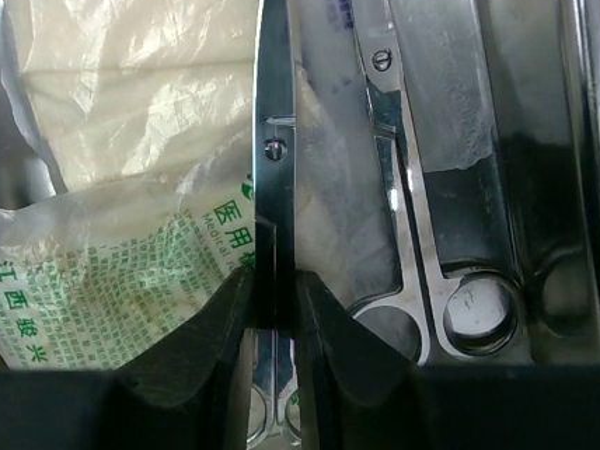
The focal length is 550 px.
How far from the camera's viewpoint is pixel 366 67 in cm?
12.7

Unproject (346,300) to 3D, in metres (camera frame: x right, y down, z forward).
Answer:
(0.012, 0.019, 0.142)

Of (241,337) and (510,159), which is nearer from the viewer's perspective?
(241,337)

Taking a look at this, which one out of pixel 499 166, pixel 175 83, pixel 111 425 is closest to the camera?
pixel 111 425

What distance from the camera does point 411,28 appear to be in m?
0.12

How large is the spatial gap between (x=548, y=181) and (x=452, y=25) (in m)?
0.04

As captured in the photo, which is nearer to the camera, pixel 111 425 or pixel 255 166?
pixel 111 425

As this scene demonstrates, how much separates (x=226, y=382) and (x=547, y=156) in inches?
3.40

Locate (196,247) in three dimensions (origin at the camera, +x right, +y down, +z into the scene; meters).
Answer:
(-0.025, 0.005, 0.133)

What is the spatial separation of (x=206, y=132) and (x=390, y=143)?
0.04 metres

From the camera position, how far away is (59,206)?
5.02 inches

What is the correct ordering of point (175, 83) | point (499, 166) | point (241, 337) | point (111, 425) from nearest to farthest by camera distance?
1. point (111, 425)
2. point (241, 337)
3. point (175, 83)
4. point (499, 166)

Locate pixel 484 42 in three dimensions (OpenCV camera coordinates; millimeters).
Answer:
(42, -42, 127)

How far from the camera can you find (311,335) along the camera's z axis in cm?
9.6

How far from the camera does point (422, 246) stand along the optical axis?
141 millimetres

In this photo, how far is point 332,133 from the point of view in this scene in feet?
0.42

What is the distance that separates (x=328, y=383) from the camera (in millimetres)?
75

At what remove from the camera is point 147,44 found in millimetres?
113

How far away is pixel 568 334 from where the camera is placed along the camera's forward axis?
5.36 inches

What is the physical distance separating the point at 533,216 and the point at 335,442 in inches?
3.85

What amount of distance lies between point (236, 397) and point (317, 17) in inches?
3.30

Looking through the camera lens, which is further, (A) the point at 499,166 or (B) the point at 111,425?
(A) the point at 499,166

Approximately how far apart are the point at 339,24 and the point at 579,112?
0.05 meters
